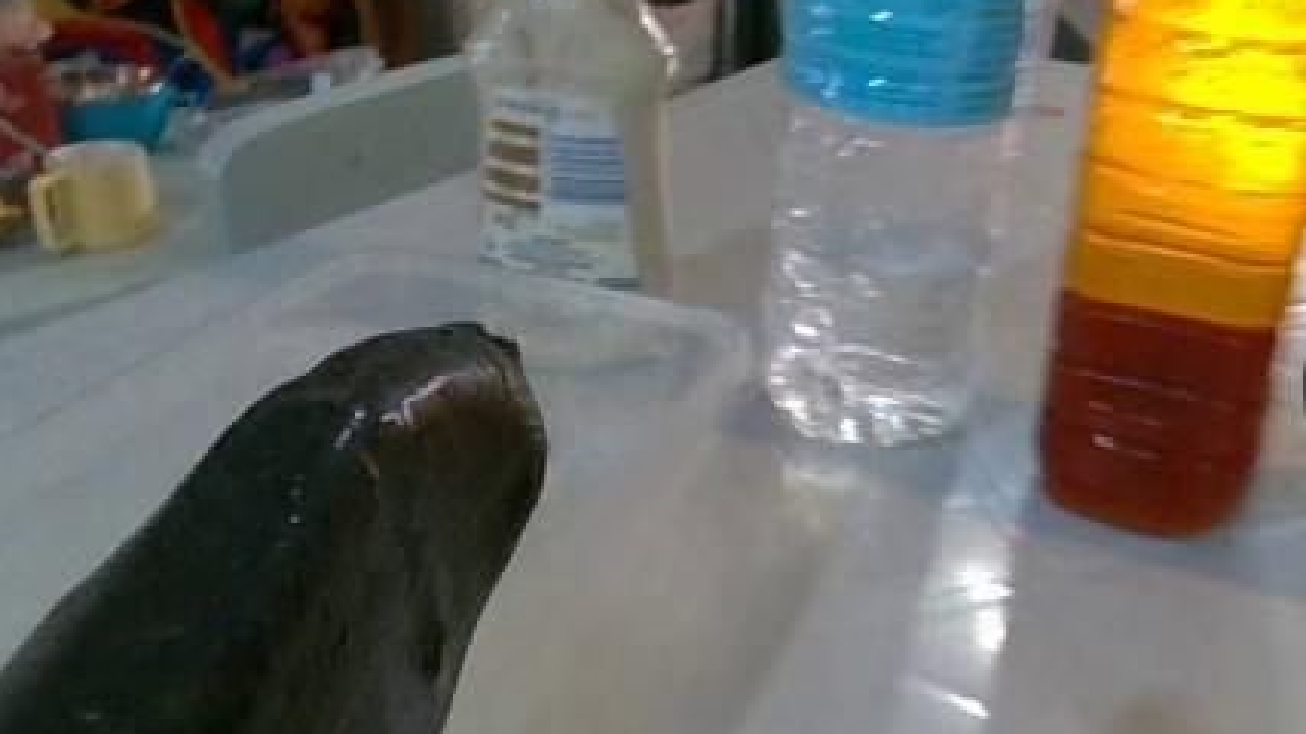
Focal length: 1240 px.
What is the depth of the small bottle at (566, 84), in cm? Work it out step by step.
True size ≈ 5.3 cm
Opposite edges: (478, 84), (665, 84)
Apparent size = 665 - 478 = 187 px
Distance = focal length · true size / apparent size = 1240 · 5.3 / 187 = 35.1 cm
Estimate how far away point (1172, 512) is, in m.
0.31
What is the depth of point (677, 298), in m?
0.43
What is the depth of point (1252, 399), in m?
0.30
